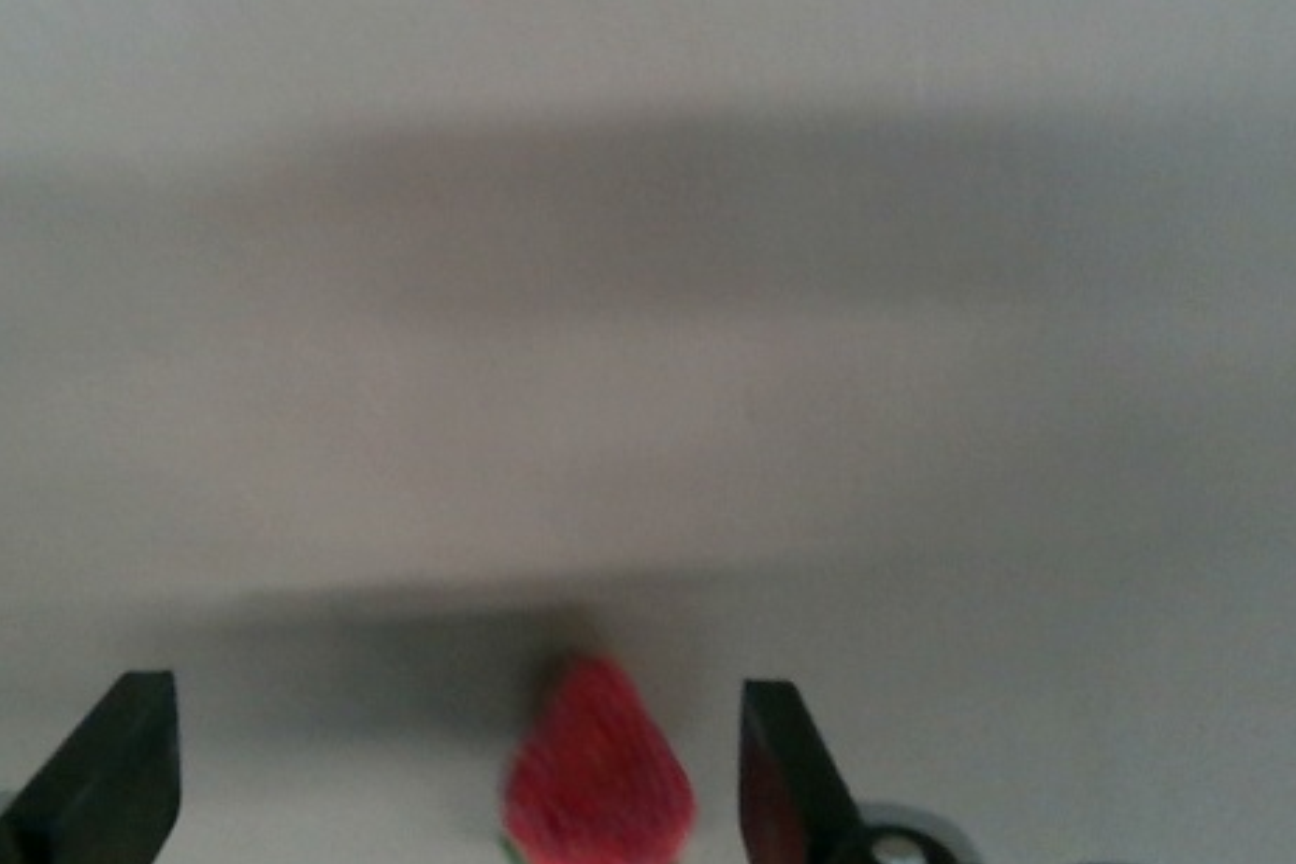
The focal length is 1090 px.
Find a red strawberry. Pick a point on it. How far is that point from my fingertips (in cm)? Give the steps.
Where the fingertips would meet: pixel (468, 710), depth: about 16.4 cm
Red strawberry: pixel (598, 803), depth: about 16.8 cm
Ahead = object depth - fingertip depth = 16.8 - 16.4 = 0.4 cm
Right of the fingertips: about 2.0 cm
Down from the fingertips: about 1.6 cm
Distance = sqrt(ahead^2 + right^2 + down^2) = sqrt(0.4^2 + 2.0^2 + 1.6^2) = 2.6 cm
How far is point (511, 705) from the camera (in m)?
0.18
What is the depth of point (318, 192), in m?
0.16
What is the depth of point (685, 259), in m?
0.16
